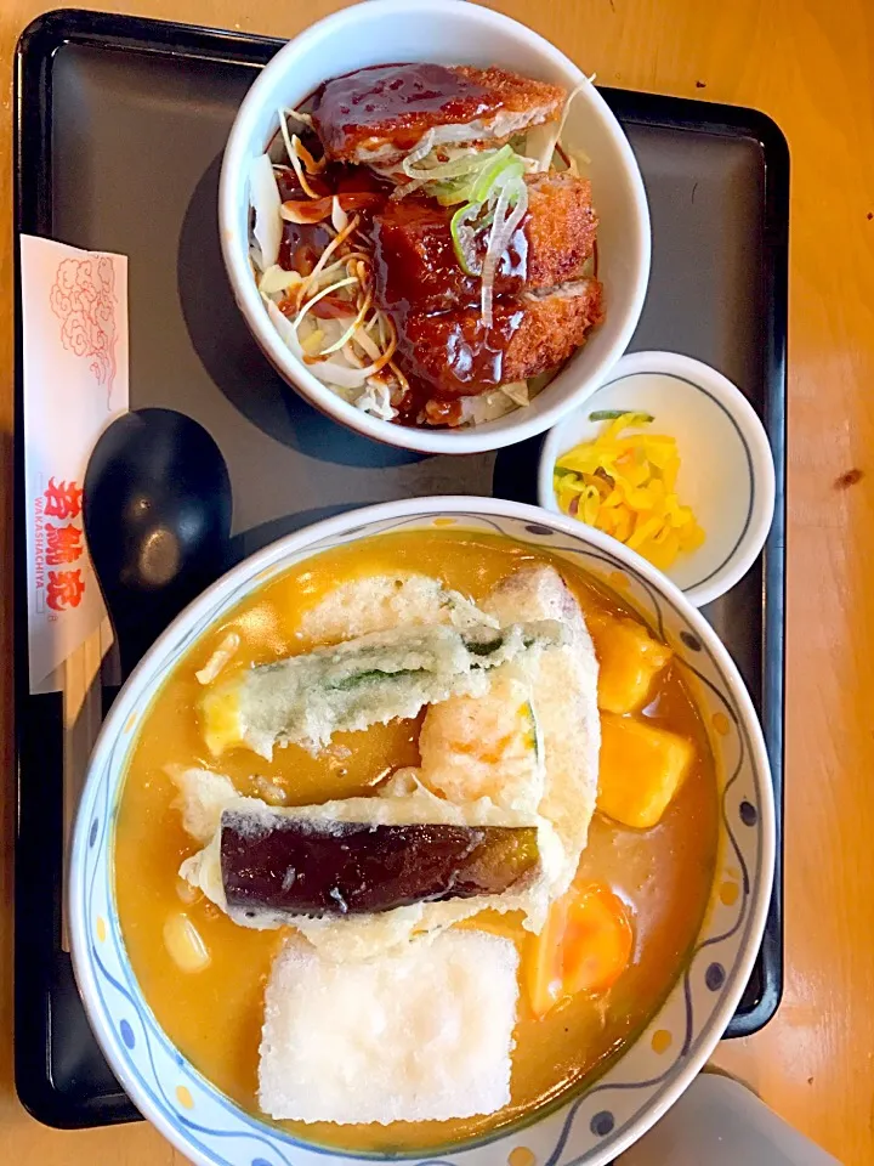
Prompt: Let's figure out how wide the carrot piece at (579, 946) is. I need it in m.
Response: roughly 0.029 m

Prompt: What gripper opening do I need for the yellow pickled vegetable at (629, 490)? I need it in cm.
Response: Roughly 4.0 cm.

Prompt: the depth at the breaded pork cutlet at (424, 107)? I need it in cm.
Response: Approximately 48.5 cm.

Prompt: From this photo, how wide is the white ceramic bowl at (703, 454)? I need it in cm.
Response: It measures about 8.2 cm.

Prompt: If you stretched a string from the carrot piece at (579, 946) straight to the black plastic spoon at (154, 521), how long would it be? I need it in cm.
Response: It's about 19.6 cm.

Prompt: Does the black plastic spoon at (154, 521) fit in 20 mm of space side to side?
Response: nope

